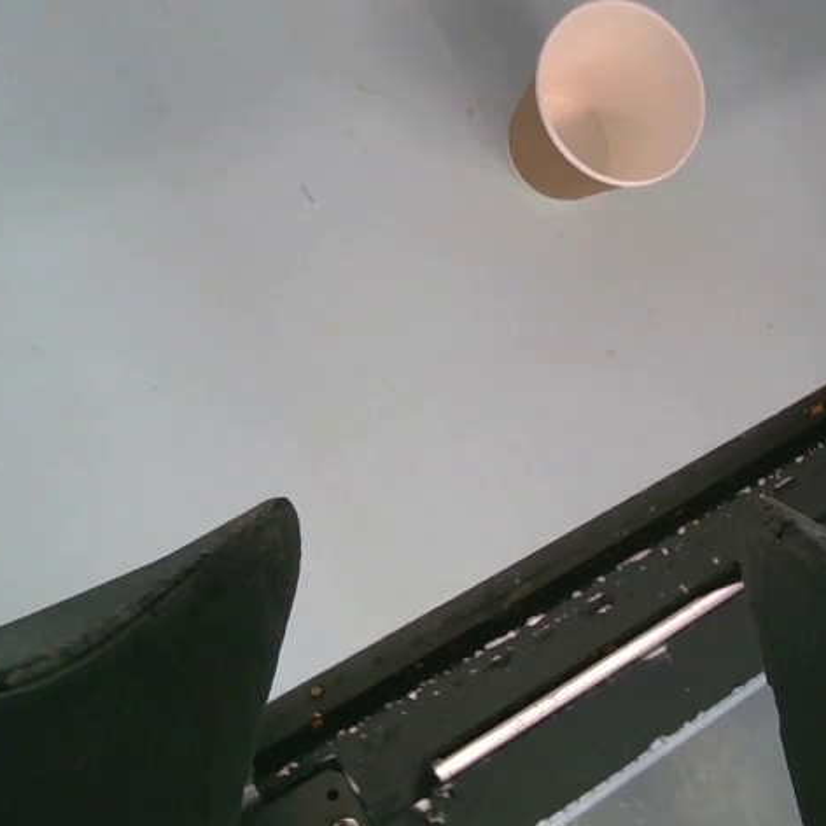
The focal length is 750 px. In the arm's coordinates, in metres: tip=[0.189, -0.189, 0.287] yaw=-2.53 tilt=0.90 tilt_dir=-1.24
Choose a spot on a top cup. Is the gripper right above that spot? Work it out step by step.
Top cup: pixel (611, 109)
Going straight down, the gripper lands at: (352, 443)
Error right in the picture ≈ 0.147 m
Error up in the picture ≈ 0.192 m
Picture right, in the arm's axes = (cos(yaw), sin(yaw)) = (cos(-2.53), sin(-2.53)) = (-0.819, -0.574)
Picture up, in the arm's axes = (-sin(yaw), cos(yaw)) = (0.574, -0.819)
Move = error right × picture right + error up × picture up = 0.147 × (-0.819, -0.574) + 0.192 × (0.574, -0.819) = (-0.010, -0.242) m
Goal = tip + move = (0.189, -0.189) + (-0.010, -0.242) = (0.179, -0.431) m
Distance to move = √((-0.010)² + (-0.242)²) = 0.242 m
Lined up (within 0.02 m)? 0.242 ≥ 0.02, so no
